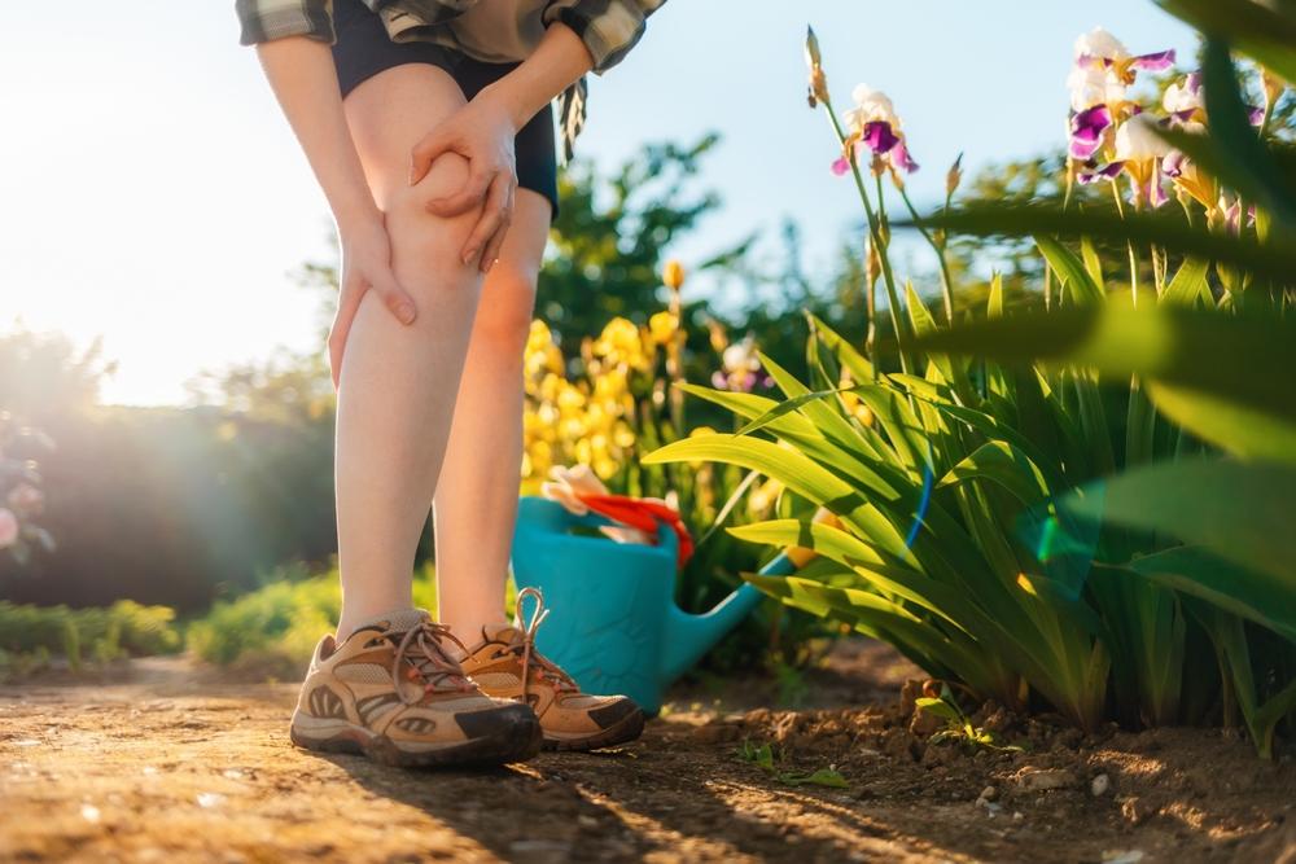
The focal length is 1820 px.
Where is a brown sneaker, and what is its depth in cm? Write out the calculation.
Pixel: (406, 702)
Edge pixels: (307, 676), (538, 733)
Apparent size = √((538 − 307)² + (733 − 676)²) = 238 px
Real size ≈ 21.9 cm
Depth = focal length × real size / apparent size = 1820 × 21.9 / 238 = 167.5 cm
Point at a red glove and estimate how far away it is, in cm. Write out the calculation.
Pixel: (643, 518)
Edge pixels: (578, 494), (692, 542)
Apparent size = √((692 − 578)² + (542 − 494)²) = 124 px
Real size ≈ 16.1 cm
Depth = focal length × real size / apparent size = 1820 × 16.1 / 124 = 236.3 cm
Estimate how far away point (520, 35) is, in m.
1.930
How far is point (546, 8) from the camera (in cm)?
191.9
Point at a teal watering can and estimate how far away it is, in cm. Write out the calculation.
Pixel: (616, 602)
Edge pixels: (515, 543), (704, 652)
Apparent size = √((704 − 515)² + (652 − 543)²) = 218 px
Real size ≈ 28.1 cm
Depth = focal length × real size / apparent size = 1820 × 28.1 / 218 = 234.6 cm
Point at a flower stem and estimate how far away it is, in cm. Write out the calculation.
Pixel: (875, 238)
Edge pixels: (831, 104), (909, 371)
Apparent size = √((909 − 831)² + (371 − 104)²) = 278 px
Real size ≈ 29.3 cm
Depth = focal length × real size / apparent size = 1820 × 29.3 / 278 = 191.8 cm
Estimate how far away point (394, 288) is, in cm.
171.4
